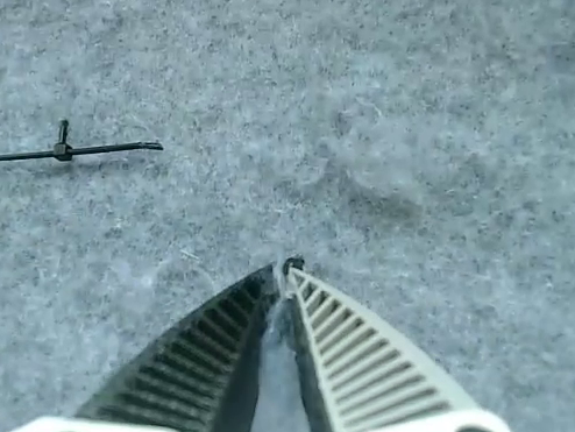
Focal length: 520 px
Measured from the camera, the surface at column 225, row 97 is 17 cm away.
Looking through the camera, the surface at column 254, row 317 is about 12 cm away.
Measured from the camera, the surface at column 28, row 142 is 18 cm away.
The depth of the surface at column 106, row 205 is 17 cm.
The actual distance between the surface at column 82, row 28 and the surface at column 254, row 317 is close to 13 cm.
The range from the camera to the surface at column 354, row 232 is 15 cm.
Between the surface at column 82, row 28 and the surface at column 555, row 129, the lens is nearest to the surface at column 555, row 129.
